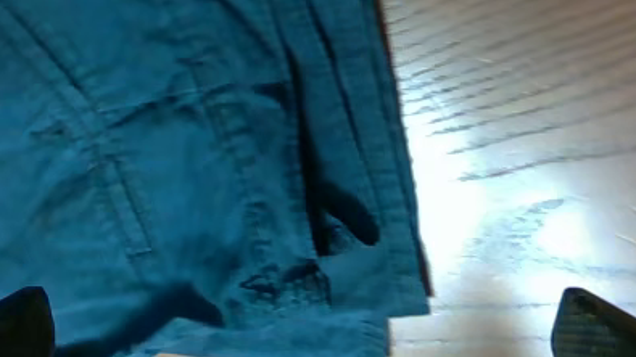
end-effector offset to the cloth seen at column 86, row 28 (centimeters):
left by 8.3, up by 2.7, forward by 12.6
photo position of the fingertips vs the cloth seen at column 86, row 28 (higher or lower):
lower
